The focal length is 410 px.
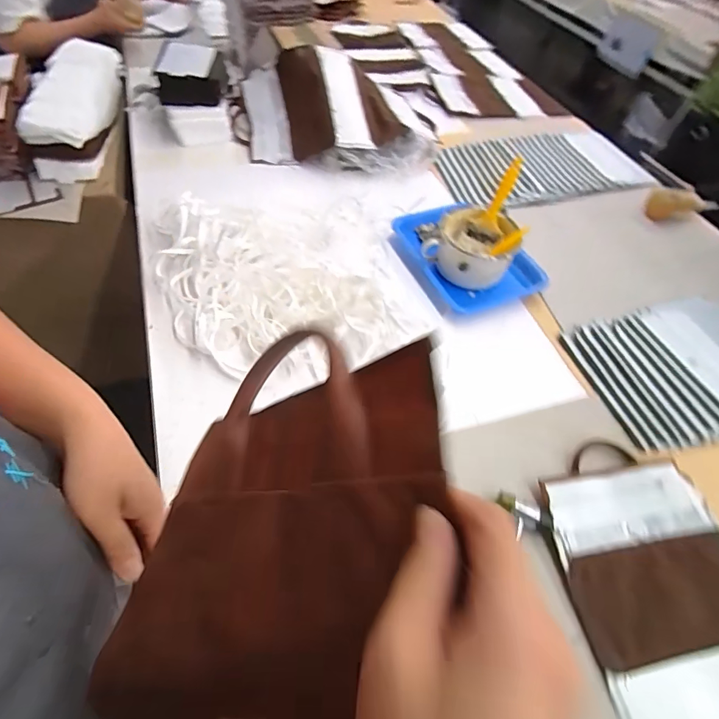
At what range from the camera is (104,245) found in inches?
40.47

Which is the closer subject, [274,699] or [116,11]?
[274,699]

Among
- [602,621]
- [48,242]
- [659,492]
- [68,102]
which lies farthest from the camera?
[48,242]

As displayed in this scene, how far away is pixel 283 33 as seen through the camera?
1.014 metres

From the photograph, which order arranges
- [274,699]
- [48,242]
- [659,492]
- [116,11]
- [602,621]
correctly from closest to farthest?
[274,699] → [602,621] → [659,492] → [48,242] → [116,11]

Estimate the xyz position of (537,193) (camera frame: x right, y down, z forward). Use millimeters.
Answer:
(433, -405, 991)

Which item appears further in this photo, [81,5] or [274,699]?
[81,5]

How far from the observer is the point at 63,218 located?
877 millimetres

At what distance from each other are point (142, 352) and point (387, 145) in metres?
0.891

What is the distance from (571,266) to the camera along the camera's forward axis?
2.713 feet

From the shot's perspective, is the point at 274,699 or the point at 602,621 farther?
the point at 602,621

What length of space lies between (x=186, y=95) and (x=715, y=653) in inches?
54.04

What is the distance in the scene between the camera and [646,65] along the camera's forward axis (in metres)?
1.946

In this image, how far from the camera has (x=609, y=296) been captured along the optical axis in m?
0.782

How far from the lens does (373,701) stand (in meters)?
0.114

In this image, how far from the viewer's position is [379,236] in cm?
85.3

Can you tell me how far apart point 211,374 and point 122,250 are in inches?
24.91

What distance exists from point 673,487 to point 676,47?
6.936 feet

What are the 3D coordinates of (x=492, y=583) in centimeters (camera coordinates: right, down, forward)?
(4.0, 6.8, 12.4)

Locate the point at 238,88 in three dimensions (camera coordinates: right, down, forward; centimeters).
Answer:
(-31.6, -70.9, 106.1)

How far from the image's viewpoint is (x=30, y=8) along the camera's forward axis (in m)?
1.168

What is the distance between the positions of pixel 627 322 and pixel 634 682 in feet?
1.823

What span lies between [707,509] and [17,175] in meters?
1.398
